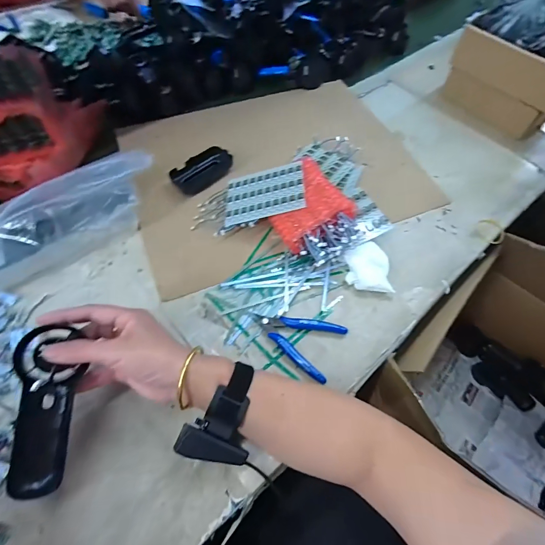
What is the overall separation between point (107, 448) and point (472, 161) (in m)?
0.757

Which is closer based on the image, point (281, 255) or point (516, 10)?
point (281, 255)

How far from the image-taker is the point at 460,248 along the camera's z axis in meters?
0.515

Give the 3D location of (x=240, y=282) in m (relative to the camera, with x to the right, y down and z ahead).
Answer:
(-0.045, 0.015, 0.472)

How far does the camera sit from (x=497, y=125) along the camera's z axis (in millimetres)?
681

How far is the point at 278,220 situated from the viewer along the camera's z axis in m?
0.484

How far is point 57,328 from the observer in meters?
0.340

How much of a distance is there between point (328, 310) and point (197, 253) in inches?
8.37

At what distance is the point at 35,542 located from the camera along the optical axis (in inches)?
12.96

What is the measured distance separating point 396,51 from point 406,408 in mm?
887

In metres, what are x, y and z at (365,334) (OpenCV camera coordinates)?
(0.126, 0.083, 0.436)

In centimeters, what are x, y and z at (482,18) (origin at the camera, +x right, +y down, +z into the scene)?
(42.0, -50.6, 63.3)

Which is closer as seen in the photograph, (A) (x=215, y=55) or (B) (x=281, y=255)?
(B) (x=281, y=255)

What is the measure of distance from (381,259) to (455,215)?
195mm

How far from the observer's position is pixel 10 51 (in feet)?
1.777

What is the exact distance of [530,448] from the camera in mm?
738

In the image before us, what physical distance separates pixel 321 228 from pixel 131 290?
27.5 cm

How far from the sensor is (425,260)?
1.632 ft

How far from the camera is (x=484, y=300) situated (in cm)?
87.9

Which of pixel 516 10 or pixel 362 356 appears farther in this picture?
pixel 516 10

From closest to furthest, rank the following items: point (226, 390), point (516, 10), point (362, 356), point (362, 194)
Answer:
1. point (226, 390)
2. point (362, 356)
3. point (362, 194)
4. point (516, 10)

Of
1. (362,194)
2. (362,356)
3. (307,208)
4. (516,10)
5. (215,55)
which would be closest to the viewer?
(362,356)

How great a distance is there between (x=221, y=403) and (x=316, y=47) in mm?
820
